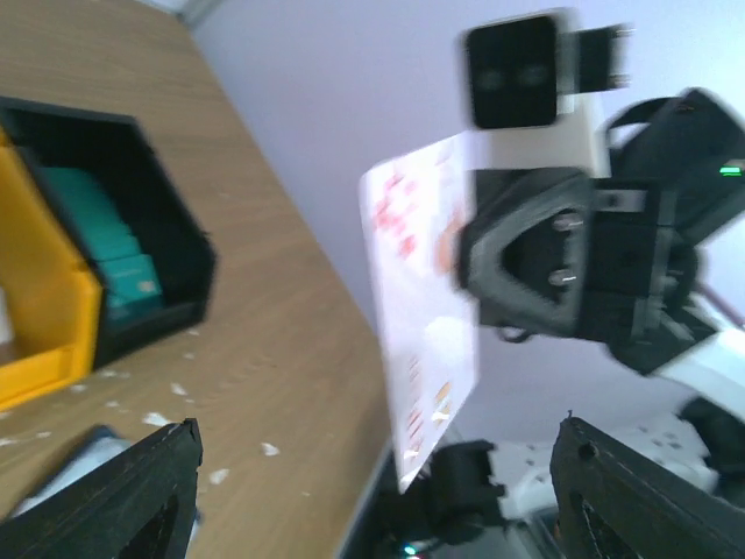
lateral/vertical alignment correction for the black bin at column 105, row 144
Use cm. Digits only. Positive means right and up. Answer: -22.6, 1.3
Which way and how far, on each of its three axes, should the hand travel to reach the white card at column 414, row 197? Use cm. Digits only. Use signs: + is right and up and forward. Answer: 1.0, 4.4, 3.5
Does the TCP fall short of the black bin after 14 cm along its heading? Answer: Yes.
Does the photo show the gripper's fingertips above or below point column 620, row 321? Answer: Below.
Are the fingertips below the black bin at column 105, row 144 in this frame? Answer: Yes.
